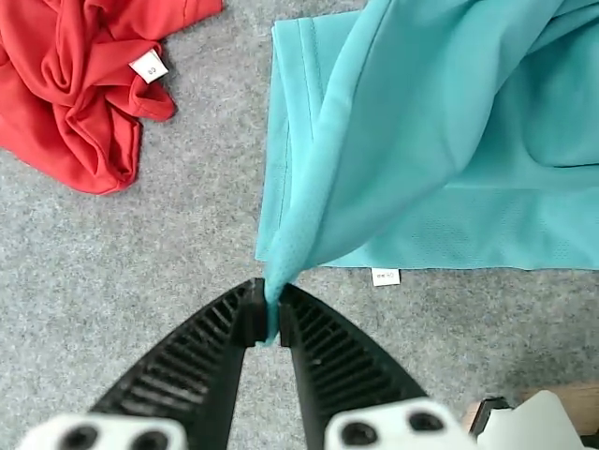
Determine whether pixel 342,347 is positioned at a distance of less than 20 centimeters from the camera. yep
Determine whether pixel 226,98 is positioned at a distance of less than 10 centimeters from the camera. nope
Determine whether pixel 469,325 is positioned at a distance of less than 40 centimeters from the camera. yep
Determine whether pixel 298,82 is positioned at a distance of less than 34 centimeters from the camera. yep
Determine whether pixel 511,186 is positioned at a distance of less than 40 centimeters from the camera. yep
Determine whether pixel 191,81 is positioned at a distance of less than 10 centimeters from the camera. nope
